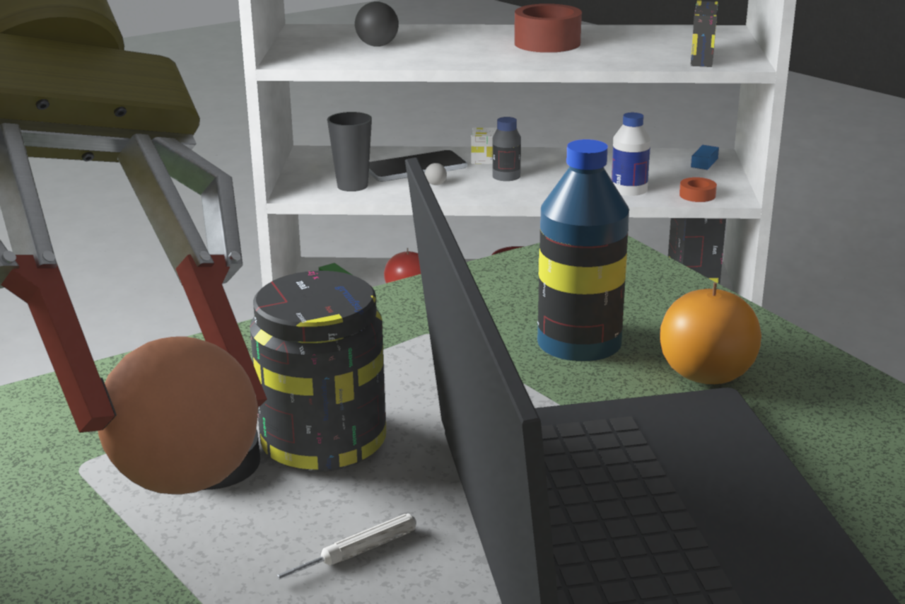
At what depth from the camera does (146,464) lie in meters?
0.43

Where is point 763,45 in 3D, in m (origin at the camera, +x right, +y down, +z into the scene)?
(0.452, -0.373, 1.848)

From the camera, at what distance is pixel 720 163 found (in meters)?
2.02

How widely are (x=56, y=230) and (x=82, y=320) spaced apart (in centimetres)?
55.7

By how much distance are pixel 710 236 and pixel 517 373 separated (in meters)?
1.43

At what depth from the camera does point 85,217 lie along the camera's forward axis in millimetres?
3459

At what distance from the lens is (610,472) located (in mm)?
825

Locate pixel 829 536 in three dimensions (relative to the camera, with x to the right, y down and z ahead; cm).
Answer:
(22.7, 14.1, 76.4)

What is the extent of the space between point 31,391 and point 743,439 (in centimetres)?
52.0

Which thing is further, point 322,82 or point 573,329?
point 322,82

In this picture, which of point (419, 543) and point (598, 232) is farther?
point (598, 232)

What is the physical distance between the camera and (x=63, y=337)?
0.44m

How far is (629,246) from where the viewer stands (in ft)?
3.87

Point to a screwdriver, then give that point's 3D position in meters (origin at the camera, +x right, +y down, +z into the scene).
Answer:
(360, 542), at (-0.056, 0.145, 0.765)

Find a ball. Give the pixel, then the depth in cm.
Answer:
(179, 415), 43.0 cm

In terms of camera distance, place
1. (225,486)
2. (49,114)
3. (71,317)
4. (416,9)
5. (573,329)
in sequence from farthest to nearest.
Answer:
1. (416,9)
2. (573,329)
3. (225,486)
4. (49,114)
5. (71,317)

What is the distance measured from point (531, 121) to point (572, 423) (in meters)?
3.36

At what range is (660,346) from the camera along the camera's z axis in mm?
1006

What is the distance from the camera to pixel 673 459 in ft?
2.75
